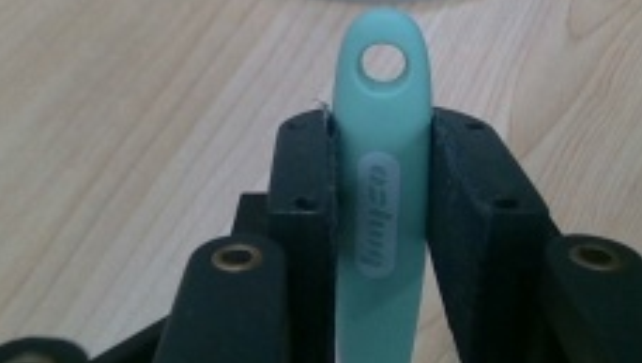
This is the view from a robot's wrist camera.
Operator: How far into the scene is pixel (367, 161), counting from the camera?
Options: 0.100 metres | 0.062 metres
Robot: 0.100 metres
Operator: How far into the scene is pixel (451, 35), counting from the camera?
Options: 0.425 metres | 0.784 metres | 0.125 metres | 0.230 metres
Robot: 0.230 metres
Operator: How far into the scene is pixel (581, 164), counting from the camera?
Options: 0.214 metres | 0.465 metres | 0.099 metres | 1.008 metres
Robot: 0.214 metres
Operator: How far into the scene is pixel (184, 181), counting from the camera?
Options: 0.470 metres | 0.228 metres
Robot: 0.228 metres
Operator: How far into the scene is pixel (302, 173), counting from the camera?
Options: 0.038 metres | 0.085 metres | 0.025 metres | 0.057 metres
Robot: 0.085 metres
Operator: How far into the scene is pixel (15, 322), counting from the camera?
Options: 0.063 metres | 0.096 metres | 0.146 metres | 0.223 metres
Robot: 0.223 metres
